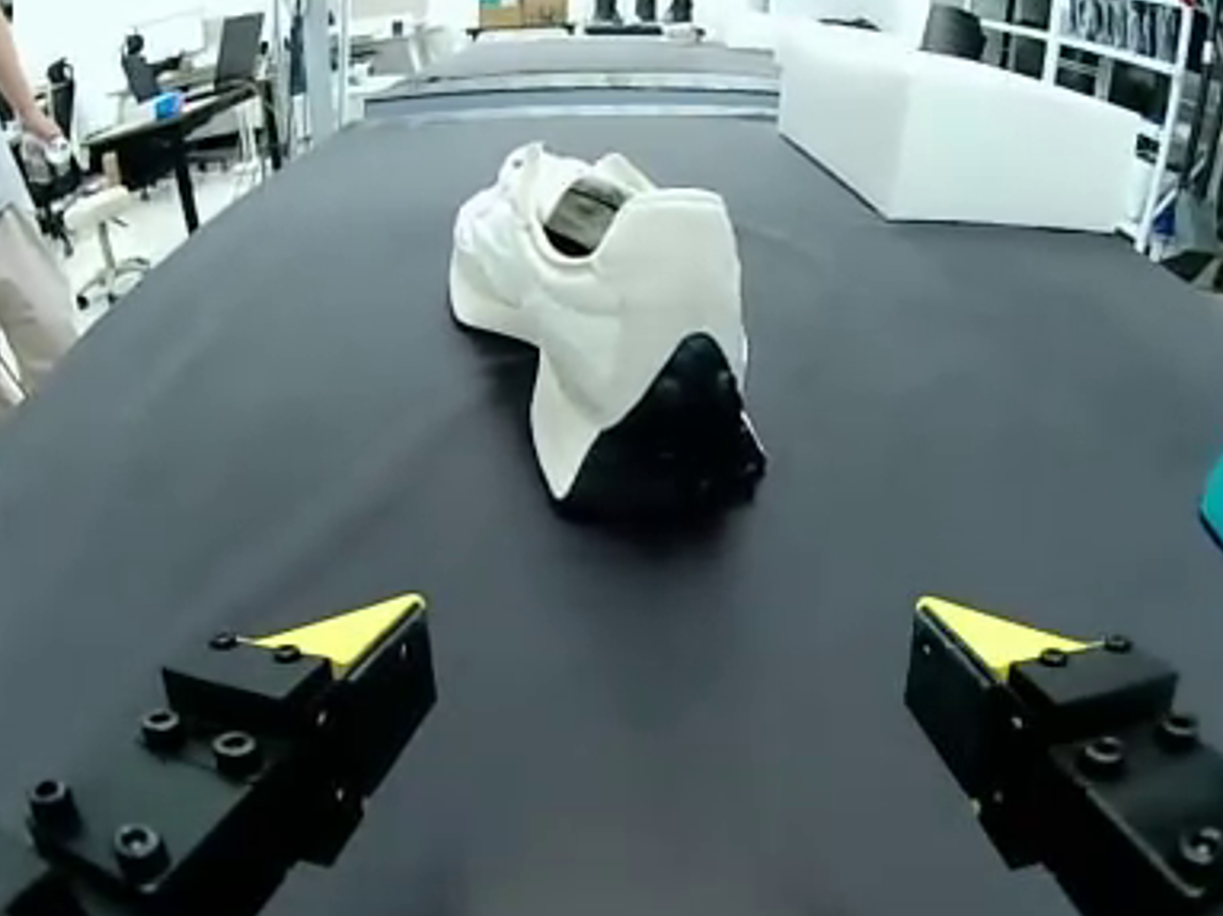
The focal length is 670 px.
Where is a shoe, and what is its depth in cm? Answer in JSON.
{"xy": [598, 327], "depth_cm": 23.4}
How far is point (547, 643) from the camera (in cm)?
20.6
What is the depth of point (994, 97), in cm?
52.8
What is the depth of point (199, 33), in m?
3.759
